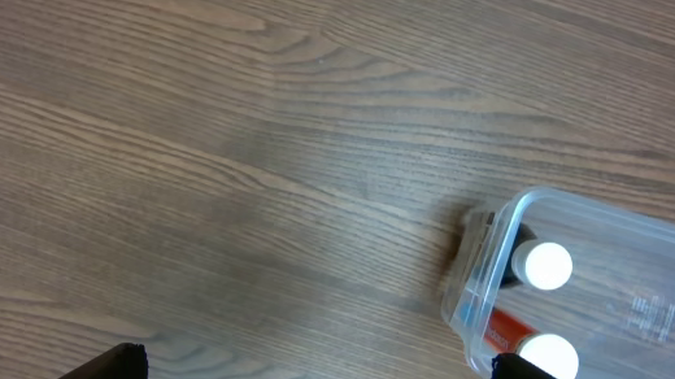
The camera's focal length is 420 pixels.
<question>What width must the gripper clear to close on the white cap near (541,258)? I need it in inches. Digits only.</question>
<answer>1.4</answer>
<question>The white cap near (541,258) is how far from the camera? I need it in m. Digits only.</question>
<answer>0.258</answer>
